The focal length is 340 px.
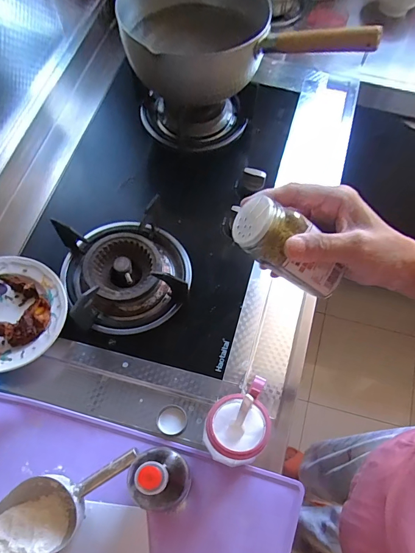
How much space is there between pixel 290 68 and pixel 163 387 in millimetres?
760

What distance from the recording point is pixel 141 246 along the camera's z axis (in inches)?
23.24

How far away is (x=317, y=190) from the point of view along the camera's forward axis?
30.0cm

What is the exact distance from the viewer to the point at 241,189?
68.8 centimetres

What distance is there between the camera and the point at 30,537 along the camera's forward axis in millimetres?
360

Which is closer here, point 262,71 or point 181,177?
point 181,177

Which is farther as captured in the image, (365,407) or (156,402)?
(365,407)

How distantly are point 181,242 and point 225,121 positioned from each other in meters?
0.300

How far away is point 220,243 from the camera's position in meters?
0.638

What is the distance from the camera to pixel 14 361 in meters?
0.481

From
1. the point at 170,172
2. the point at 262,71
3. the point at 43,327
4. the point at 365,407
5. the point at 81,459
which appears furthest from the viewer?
the point at 365,407

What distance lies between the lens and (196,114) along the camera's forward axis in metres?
0.756

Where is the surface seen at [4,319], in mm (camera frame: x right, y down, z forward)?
(-311, 78, 528)

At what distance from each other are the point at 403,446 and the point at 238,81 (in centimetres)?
63.3

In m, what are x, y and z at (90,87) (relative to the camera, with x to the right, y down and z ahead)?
(-0.286, -0.420, 1.004)

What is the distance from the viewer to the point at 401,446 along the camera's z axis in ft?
1.294

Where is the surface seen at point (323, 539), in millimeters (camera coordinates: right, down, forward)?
(178, 401, 426)

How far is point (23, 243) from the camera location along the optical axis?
1024mm

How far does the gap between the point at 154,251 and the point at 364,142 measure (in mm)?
717

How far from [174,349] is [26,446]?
0.836 feet

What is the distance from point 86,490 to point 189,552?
15.8 centimetres

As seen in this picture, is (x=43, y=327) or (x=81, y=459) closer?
(x=81, y=459)

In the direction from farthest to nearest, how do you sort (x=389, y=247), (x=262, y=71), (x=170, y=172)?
(x=262, y=71)
(x=170, y=172)
(x=389, y=247)
